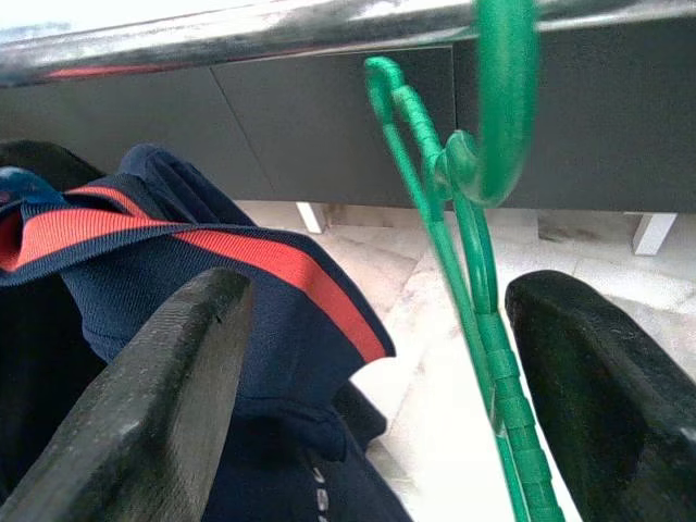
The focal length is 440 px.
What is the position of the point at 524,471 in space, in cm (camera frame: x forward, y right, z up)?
(8.4, 3.2, -4.0)

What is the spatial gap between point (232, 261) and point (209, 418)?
0.091 meters

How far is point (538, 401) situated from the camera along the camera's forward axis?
87 mm

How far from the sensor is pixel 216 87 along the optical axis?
2.297 ft

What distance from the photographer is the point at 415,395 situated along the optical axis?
842mm

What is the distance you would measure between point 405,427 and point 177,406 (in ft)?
2.676

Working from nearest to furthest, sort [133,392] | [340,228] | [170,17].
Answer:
[133,392] < [170,17] < [340,228]

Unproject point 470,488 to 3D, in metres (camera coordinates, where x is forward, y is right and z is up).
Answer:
(0.735, 0.194, -0.379)

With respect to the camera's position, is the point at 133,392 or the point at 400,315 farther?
the point at 400,315

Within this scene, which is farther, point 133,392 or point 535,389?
point 535,389

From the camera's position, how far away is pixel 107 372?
0.064m

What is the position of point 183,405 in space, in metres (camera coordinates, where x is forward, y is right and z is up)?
(0.062, -0.024, -0.020)

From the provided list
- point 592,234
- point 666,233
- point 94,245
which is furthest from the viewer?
point 592,234

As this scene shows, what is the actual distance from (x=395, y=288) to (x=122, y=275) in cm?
86.2

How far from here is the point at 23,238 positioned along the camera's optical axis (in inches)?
4.86

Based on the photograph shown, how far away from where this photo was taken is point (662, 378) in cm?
6.0

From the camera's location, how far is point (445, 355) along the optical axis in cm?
87.1

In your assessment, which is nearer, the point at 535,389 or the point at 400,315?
the point at 535,389

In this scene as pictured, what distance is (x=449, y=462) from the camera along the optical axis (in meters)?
0.764

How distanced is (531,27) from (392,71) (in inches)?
4.69

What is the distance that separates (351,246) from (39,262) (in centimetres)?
95.4

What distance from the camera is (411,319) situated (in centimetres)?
92.8
